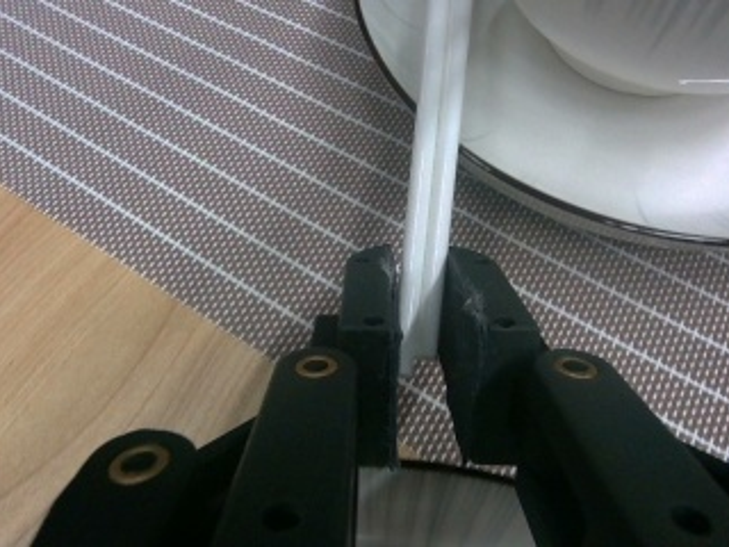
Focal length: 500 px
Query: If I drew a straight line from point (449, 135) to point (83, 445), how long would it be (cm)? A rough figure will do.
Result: approximately 11 centimeters
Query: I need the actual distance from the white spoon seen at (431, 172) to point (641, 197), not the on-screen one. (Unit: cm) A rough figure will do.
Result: approximately 7 centimeters
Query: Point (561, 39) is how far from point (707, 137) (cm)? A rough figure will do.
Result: approximately 6 centimeters
